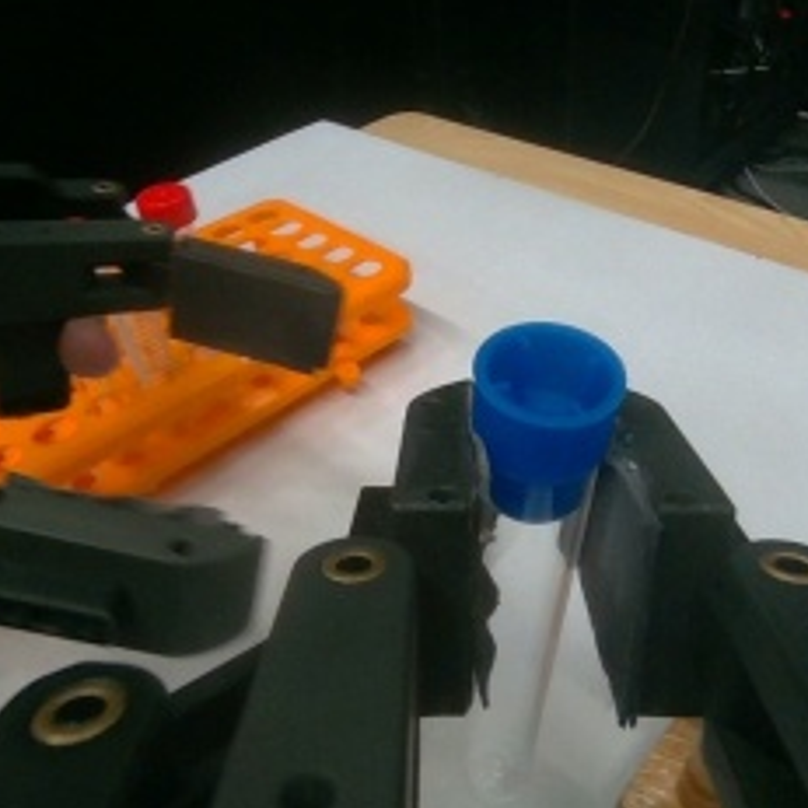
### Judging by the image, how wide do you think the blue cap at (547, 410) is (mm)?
13

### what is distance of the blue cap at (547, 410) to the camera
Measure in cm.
7.4

